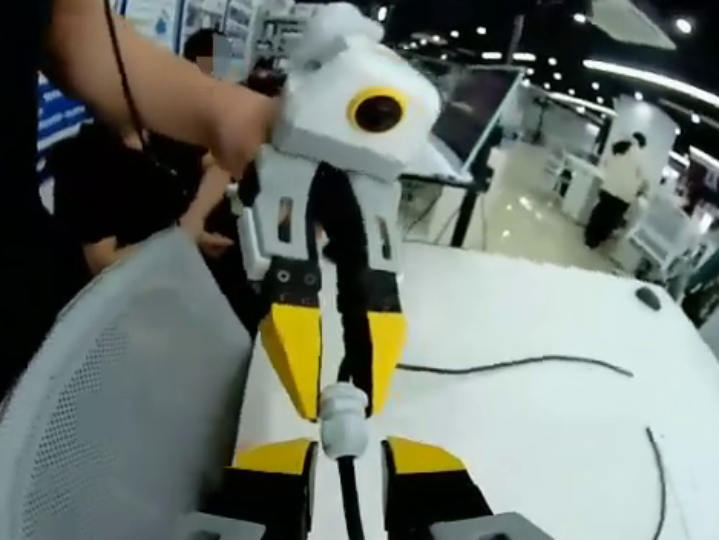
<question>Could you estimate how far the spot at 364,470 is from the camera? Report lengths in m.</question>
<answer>About 0.261 m from the camera.</answer>
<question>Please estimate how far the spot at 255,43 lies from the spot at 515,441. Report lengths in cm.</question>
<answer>About 422.5 cm.</answer>
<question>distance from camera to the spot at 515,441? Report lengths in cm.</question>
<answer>30.2 cm from the camera.</answer>
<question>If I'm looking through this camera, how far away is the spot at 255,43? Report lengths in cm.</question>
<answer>The camera is 304.3 cm from the spot at 255,43.</answer>
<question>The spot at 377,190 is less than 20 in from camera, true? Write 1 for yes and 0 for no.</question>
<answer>1</answer>
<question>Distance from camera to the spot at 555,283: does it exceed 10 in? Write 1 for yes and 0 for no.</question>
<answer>1</answer>
